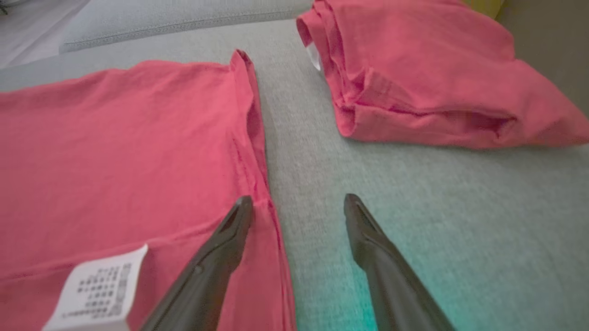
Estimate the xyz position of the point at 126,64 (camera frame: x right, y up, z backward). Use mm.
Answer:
(-158, 113, -207)

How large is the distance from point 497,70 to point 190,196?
19.8 centimetres

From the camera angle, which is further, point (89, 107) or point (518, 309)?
point (89, 107)

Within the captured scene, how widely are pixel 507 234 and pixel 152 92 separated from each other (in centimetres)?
23.0

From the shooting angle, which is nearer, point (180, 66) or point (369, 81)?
point (369, 81)

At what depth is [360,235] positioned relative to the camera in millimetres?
82

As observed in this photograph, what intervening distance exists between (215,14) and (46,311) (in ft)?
1.535

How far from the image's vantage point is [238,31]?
0.813 ft

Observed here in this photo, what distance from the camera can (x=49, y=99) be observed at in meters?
0.156

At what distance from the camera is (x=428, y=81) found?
129mm

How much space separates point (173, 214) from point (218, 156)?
3.8cm

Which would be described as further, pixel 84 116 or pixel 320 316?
pixel 84 116

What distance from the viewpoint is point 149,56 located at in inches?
8.40

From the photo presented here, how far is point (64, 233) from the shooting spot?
0.346ft

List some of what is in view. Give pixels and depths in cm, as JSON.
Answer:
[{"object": "care label", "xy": [97, 285], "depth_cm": 7.8}]

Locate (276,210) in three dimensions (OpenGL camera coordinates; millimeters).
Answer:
(-9, -14, -114)

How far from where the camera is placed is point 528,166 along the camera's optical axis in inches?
5.08

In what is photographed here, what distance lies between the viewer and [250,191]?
0.113m
